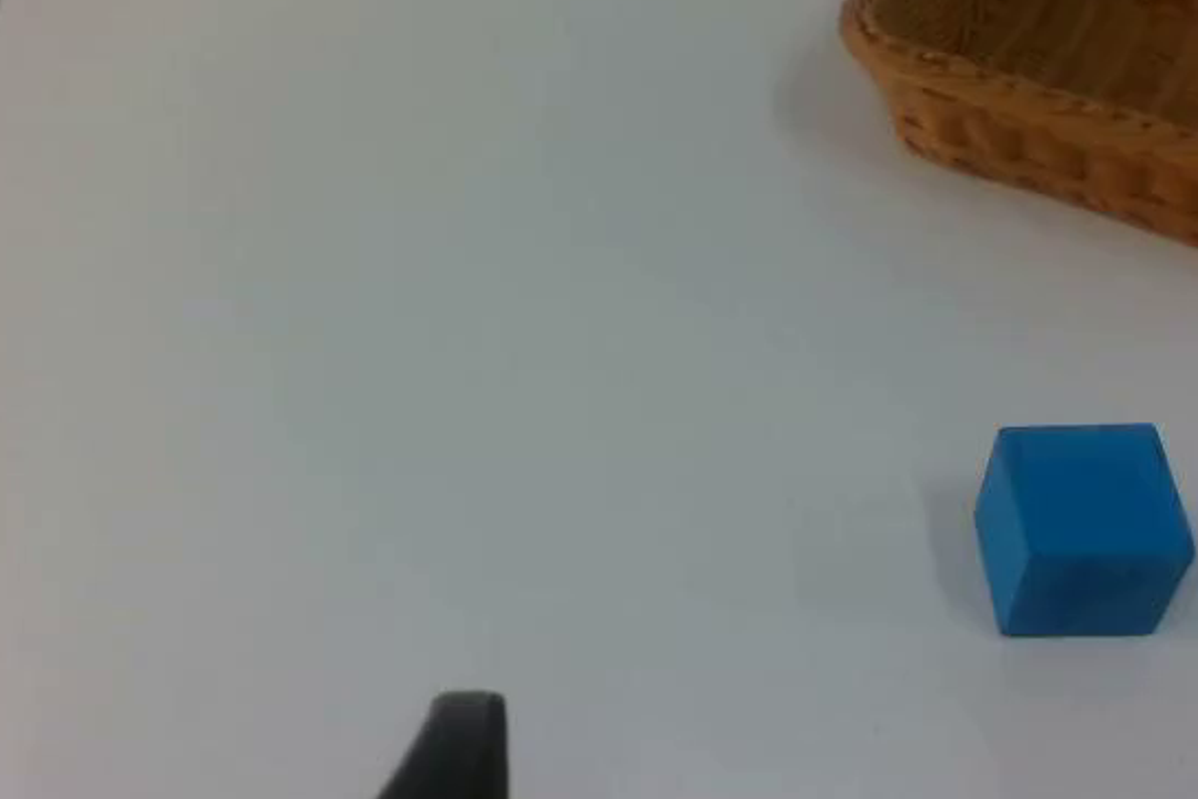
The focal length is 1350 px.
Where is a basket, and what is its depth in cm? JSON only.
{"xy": [1064, 102], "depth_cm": 51.3}
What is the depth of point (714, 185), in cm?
59.3
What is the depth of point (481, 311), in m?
0.552
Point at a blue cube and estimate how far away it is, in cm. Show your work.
Position in the image: (1082, 531)
Opposite edges: (976, 533), (1190, 528)
Size in pixels = √((1190 - 976)² + (533 - 528)²) = 214 px
Real size ≈ 6.8 cm
Depth = focal length × real size / size in pixels = 1350 × 6.8 / 214 = 42.9 cm
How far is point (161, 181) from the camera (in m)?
0.617
